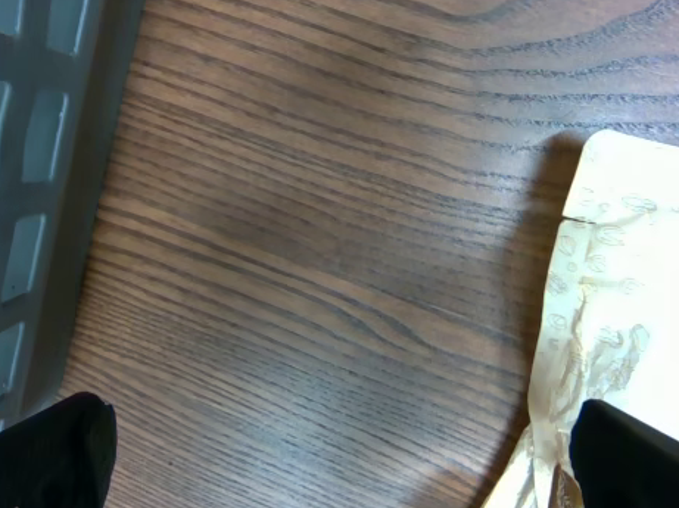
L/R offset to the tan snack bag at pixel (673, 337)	Right 0.088 m
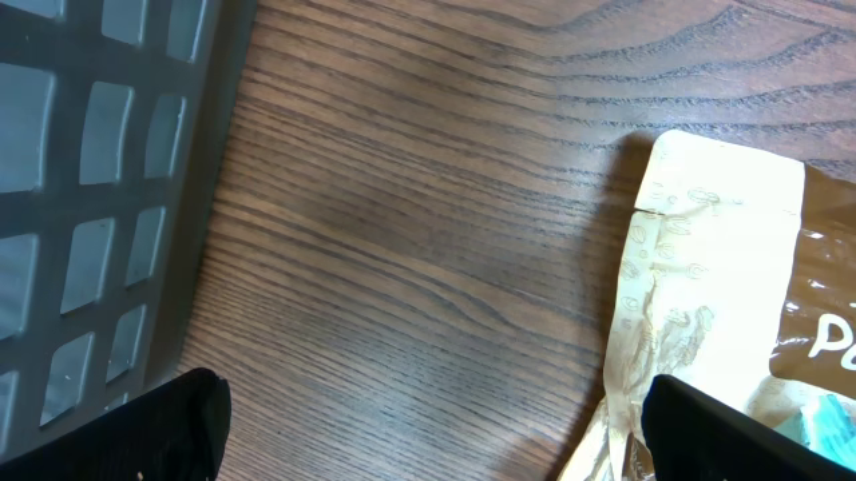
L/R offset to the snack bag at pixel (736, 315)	Right 0.087 m
